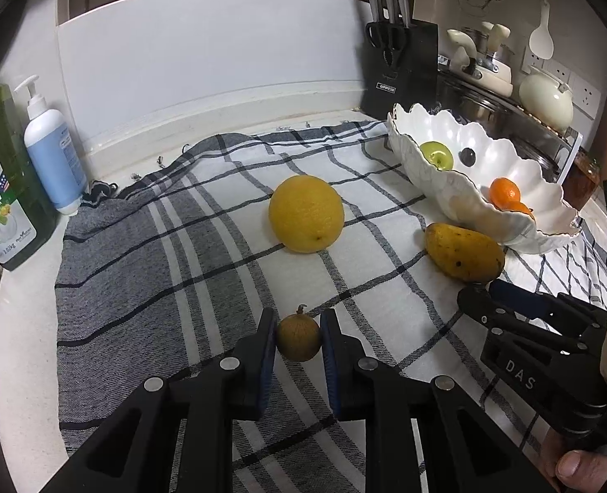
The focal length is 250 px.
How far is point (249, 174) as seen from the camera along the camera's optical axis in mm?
269

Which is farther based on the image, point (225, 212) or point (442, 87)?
point (442, 87)

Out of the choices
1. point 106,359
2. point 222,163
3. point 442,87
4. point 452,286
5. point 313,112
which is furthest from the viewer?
point 442,87

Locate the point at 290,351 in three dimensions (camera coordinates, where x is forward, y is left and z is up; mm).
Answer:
(103, 6, -45)

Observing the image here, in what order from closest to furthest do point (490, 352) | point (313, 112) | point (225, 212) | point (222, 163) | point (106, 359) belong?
1. point (490, 352)
2. point (106, 359)
3. point (225, 212)
4. point (222, 163)
5. point (313, 112)

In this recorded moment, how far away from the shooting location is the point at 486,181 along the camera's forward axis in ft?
1.014

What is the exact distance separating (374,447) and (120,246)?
23.8 centimetres

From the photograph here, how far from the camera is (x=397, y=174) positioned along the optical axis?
0.291 m

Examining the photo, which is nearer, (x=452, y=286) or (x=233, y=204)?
(x=452, y=286)

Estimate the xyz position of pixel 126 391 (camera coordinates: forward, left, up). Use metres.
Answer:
(0.110, 0.110, -0.089)

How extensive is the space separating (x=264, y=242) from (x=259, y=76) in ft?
0.998

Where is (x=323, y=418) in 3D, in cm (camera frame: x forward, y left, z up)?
(11.6, -1.2, -9.4)

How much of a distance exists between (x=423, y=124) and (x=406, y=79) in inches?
4.81

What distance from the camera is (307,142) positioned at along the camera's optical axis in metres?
0.329

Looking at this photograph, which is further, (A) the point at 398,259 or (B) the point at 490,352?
(A) the point at 398,259

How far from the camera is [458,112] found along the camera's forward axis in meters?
0.457

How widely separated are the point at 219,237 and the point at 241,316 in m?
0.076

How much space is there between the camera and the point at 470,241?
17.1cm

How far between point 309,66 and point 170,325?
44.5 cm

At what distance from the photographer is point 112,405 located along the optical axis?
0.327 ft

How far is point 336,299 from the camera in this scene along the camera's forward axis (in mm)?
170

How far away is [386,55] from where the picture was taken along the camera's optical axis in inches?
13.59

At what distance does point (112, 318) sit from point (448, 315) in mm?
248
